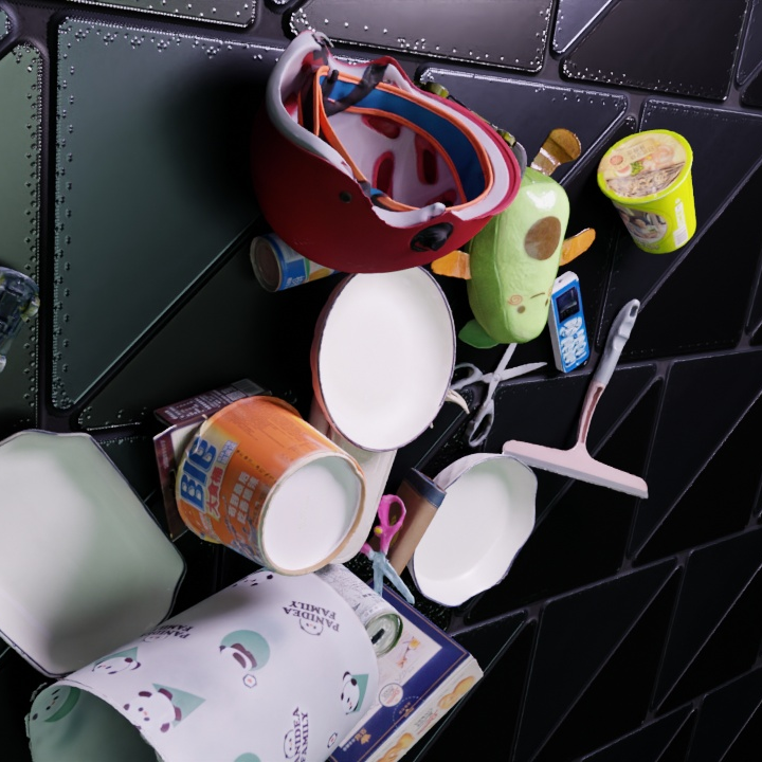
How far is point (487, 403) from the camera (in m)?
1.161
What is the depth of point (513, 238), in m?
1.013
